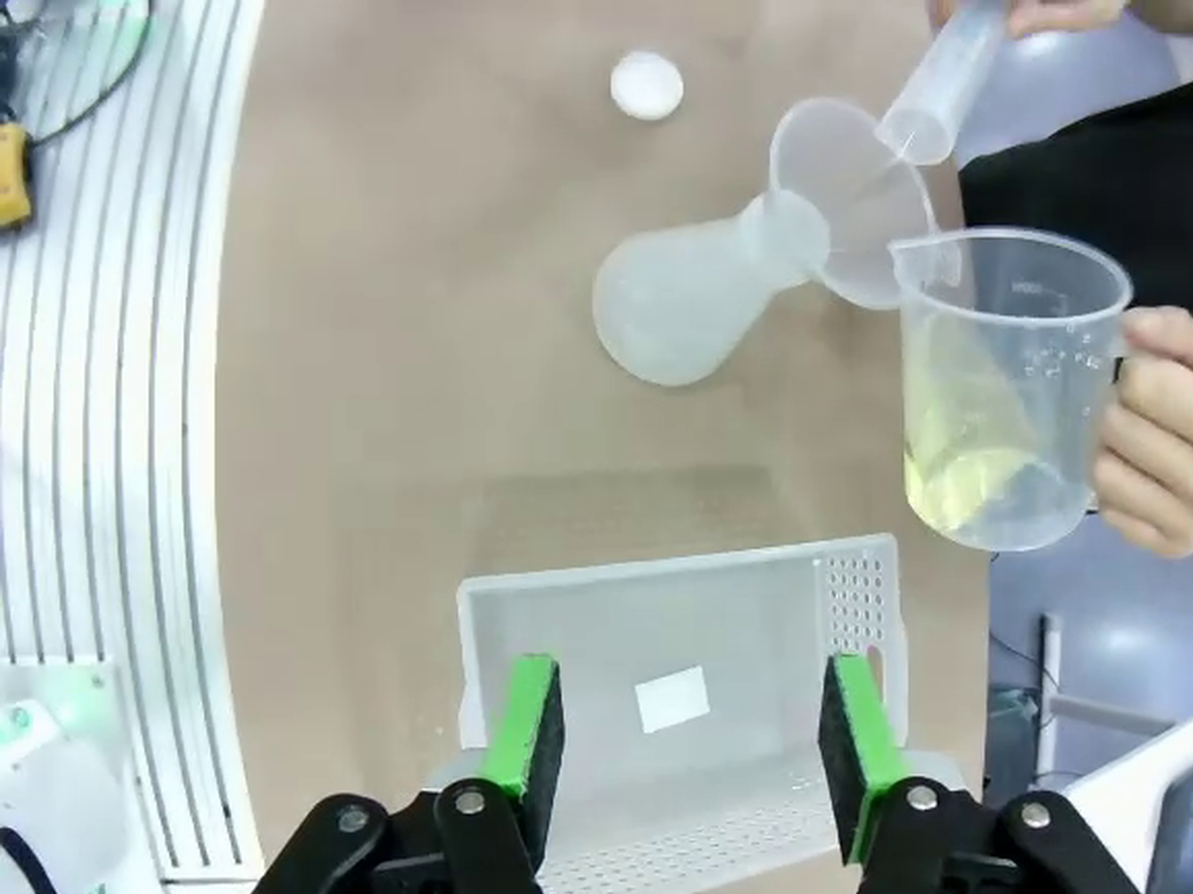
Q: Set the gripper width for the small white slip: how wide is it?
A: Roughly 5.0 centimeters.
